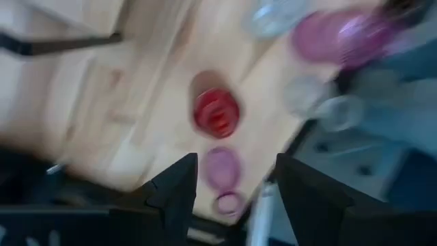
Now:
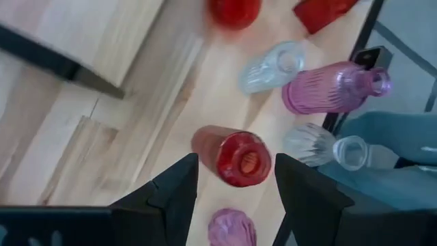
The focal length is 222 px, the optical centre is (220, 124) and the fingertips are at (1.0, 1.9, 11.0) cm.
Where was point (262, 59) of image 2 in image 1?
[263, 0]
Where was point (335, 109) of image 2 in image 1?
[341, 62]
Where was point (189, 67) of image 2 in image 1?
[186, 9]
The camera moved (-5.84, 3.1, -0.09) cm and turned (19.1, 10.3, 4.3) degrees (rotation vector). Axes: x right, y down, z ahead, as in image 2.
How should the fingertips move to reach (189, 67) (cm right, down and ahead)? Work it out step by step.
In image 1: (186, 9)
Lens distortion: small
Corrected for the turn = (186, 9) rotated by (-19.1, -10.3, -4.3) degrees = (144, 93)
Parallax in x = 144 - 189 = -45 px
Pixels from centre = 144 - 220 = -76 px
Depth = (focal length * move right - pixels from centre * move ahead) / parallax = (222 * (-5.84) - (-76) * (-0.09)) / (-45) = (-1296.48 - 6.84) / (-45) = -1303.32 / (-45) = 29.0 cm
Right of the camera = (x - centre x) * depth / focal length = (189 - 220) * 29.0 / 222 = -4.0 cm
Down from the camera = (y - centre y) * depth / focal length = (67 - 124) * 29.0 / 222 = -7.4 cm
From the fingertips = (right, down, depth) - fingertips = (-4.0, -7.4, 29.0) - (1.0, 1.9, 11.0) = (-5.0, -9.3, 18.0) cm
Between the fingers? no
